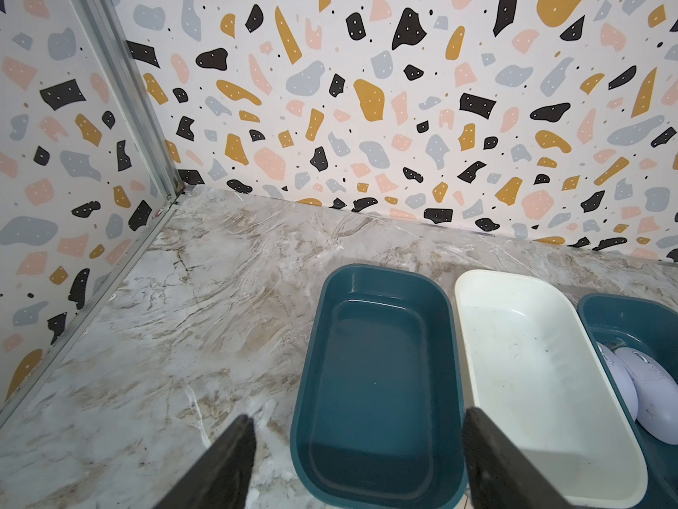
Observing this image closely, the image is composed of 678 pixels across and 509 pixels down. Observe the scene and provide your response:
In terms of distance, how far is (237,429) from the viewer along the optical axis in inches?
3.38

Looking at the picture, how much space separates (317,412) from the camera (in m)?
0.32

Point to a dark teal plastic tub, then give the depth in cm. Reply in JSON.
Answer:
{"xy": [326, 309], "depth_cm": 35.2}

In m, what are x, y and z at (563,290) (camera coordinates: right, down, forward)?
(0.379, 0.057, 0.456)

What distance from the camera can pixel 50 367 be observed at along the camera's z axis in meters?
0.35

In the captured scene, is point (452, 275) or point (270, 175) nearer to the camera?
point (452, 275)

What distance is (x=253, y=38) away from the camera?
1.312ft

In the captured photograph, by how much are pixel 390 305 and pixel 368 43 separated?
0.33m

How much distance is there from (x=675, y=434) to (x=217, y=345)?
0.55m

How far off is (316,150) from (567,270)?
19.11 inches

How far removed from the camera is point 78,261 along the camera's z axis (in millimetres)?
425

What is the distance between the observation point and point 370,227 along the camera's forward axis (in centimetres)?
52.1

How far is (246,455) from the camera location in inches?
3.44

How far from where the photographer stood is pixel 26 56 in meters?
0.34

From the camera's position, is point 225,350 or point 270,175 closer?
point 225,350

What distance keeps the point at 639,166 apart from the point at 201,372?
2.281 feet

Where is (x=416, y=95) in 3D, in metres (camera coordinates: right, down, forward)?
(0.114, -0.216, 0.417)

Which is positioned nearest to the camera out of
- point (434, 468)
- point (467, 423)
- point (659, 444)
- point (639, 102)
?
point (467, 423)
